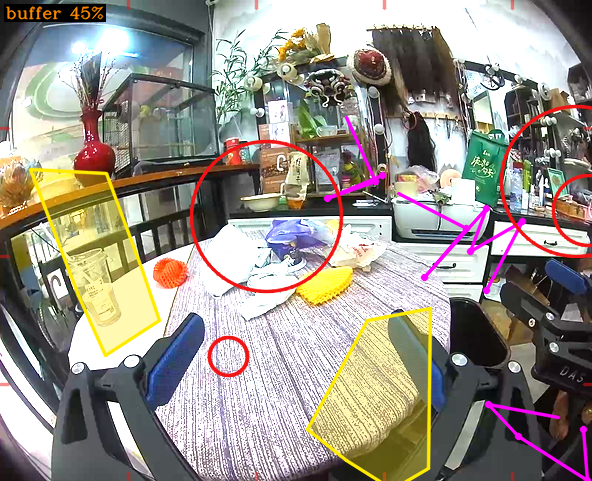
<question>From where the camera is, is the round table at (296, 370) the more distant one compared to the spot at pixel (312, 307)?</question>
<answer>no</answer>
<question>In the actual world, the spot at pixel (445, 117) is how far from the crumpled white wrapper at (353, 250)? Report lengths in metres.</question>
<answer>1.127</answer>
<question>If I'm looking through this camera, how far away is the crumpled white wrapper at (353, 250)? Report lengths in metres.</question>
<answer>0.397</answer>
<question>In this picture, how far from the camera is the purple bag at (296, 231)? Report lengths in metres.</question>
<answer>0.446</answer>
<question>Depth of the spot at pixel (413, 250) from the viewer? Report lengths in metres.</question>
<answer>0.835</answer>
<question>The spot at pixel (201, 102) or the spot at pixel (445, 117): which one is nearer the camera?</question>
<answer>spot at pixel (445, 117)</answer>
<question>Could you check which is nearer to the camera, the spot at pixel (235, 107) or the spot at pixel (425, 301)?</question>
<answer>spot at pixel (425, 301)</answer>
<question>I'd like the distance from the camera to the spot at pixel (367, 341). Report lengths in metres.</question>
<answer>0.243</answer>
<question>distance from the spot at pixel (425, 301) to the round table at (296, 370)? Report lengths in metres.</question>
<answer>0.217</answer>
